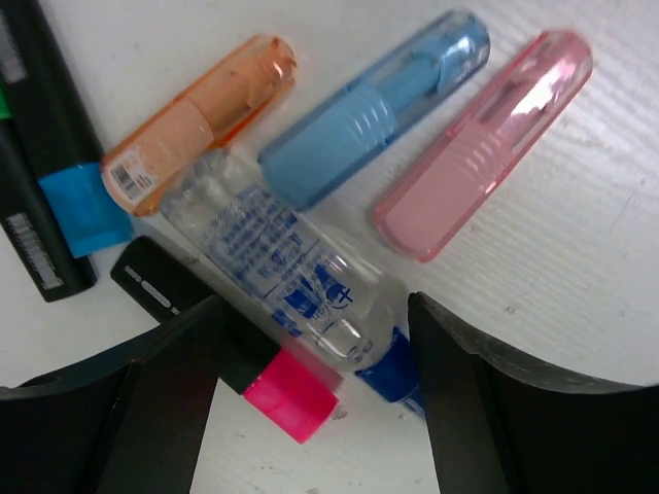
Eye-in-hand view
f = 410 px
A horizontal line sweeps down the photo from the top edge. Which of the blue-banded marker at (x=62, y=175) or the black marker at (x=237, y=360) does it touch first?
The blue-banded marker
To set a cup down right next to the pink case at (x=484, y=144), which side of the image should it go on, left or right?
Right
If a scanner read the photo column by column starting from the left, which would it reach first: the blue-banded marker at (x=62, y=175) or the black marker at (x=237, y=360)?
The blue-banded marker
